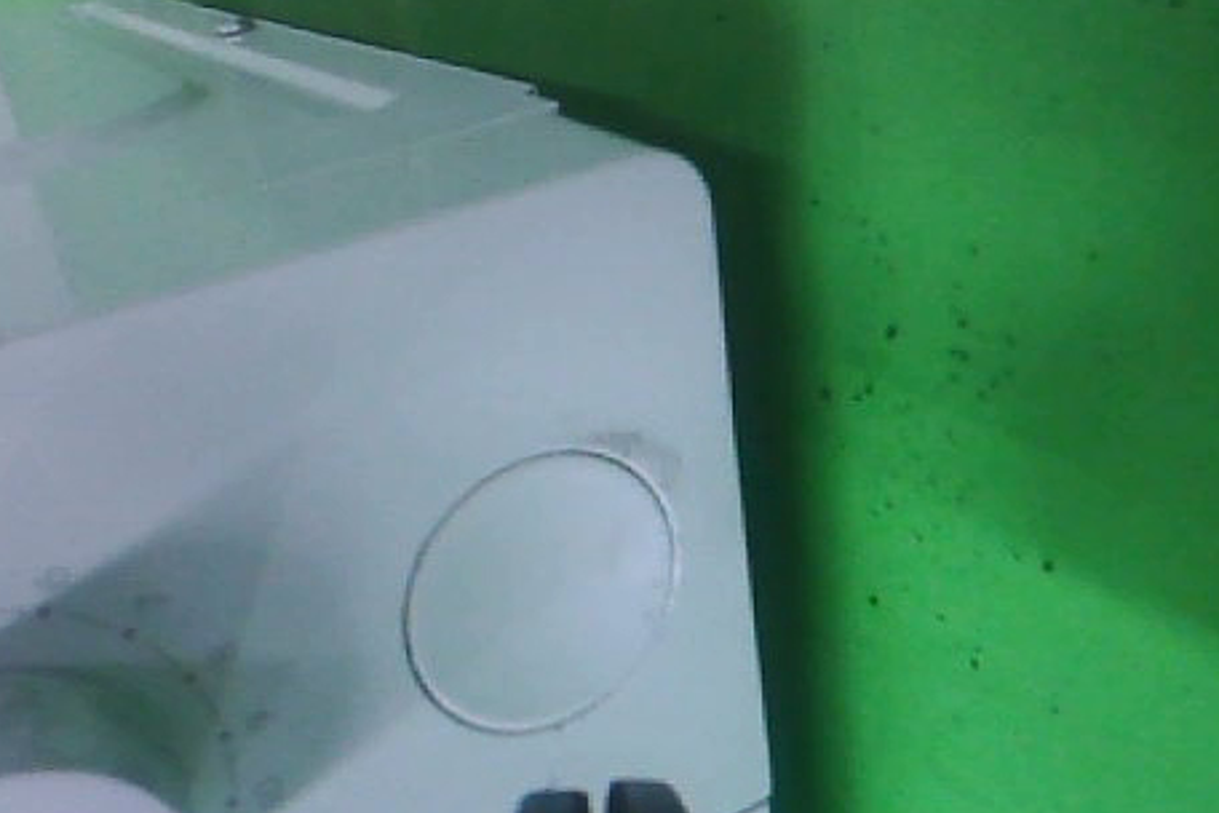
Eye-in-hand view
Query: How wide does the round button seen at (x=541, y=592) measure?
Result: About 1.4 inches across.
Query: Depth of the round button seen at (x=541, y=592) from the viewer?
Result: Looks like 6.0 inches.
